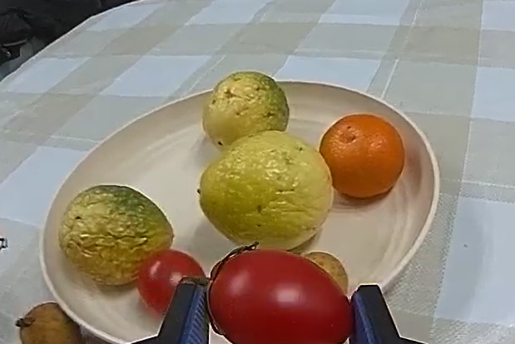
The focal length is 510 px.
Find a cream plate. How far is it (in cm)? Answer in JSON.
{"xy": [162, 152], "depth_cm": 32.2}
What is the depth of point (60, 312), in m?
0.202
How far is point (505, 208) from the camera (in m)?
0.238
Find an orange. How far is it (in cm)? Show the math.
Location: (361, 147)
Opposite edges: (348, 116), (381, 194)
Size in the image = √((381 − 348)² + (194 − 116)²) = 85 px
Real size ≈ 4.2 cm
Distance = focal length × real size ÷ size in the image = 510 × 4.2 ÷ 85 = 25.2 cm
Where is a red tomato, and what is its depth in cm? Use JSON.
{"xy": [278, 306], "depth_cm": 11.0}
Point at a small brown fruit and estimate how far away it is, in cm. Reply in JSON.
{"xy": [47, 331], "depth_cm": 19.5}
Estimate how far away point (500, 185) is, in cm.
25.1
